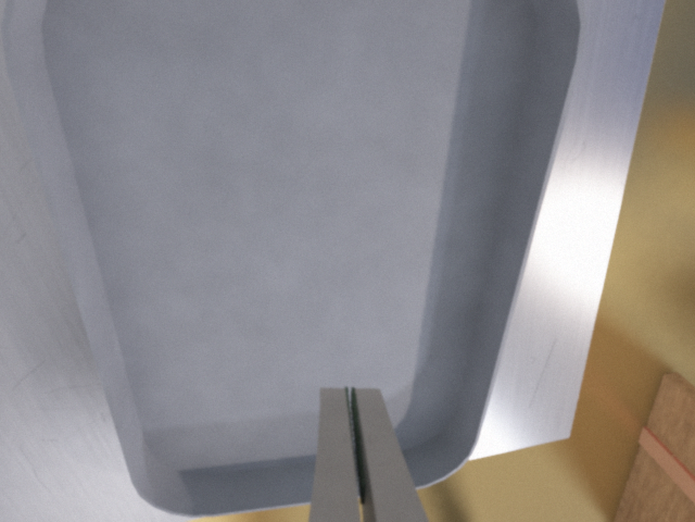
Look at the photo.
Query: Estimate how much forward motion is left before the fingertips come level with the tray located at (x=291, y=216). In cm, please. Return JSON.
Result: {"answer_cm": 11.6}
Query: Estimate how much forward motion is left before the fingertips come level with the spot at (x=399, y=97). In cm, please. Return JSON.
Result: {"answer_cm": 11.8}
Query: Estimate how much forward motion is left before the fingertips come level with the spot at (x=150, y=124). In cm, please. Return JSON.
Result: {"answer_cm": 10.2}
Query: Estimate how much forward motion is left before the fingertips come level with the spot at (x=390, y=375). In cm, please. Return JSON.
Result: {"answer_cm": 13.6}
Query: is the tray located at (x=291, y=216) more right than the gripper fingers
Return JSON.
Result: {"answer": false}
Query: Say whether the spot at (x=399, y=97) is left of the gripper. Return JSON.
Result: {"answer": false}
